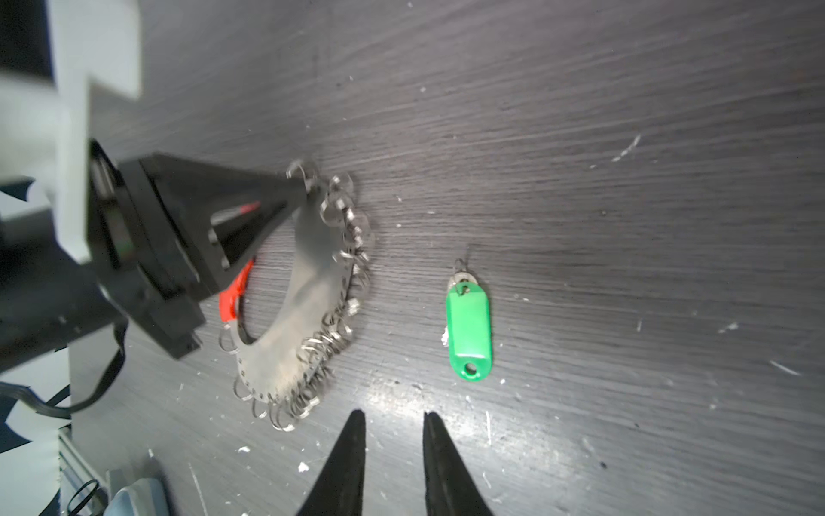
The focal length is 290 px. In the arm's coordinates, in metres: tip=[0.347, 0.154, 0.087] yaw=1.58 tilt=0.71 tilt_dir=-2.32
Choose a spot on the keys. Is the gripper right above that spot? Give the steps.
Keys: at (467, 326)
Going straight down, the gripper lands at: (460, 362)
Error right in the picture ≈ 0.004 m
Error up in the picture ≈ 0.019 m
Picture right, in the arm's axes = (cos(yaw), sin(yaw)) = (cos(1.58), sin(1.58)) = (-0.009, 1.000)
Picture up, in the arm's axes = (-sin(yaw), cos(yaw)) = (-1.000, -0.009)
Move = error right · picture right + error up · picture up = 0.004 · (-0.009, 1.000) + 0.019 · (-1.000, -0.009) = (-0.019, 0.004) m
New position = tip + move = (0.347, 0.154) + (-0.019, 0.004) = (0.328, 0.158) m
Length of the move = √((-0.019)² + 0.004²) = 0.019 m
Lined up (within 0.02 m)? 0.019 < 0.02, so yes
